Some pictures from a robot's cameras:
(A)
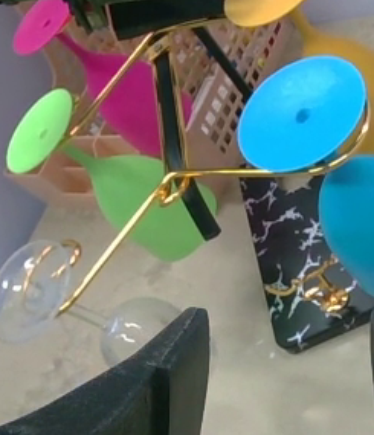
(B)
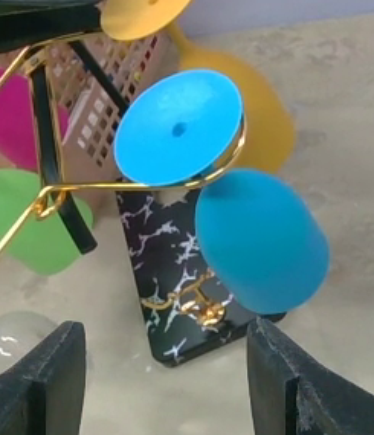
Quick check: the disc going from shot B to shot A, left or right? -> right
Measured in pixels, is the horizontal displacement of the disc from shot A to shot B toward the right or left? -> left
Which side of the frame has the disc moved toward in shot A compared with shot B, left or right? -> right
